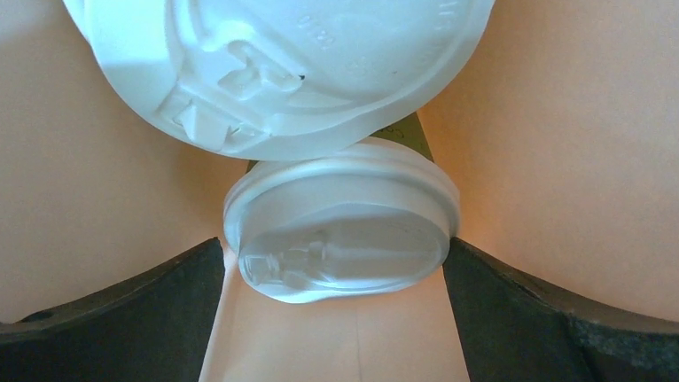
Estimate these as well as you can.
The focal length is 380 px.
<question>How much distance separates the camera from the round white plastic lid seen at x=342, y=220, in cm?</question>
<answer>~12 cm</answer>
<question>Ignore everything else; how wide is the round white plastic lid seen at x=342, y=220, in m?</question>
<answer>~0.08 m</answer>
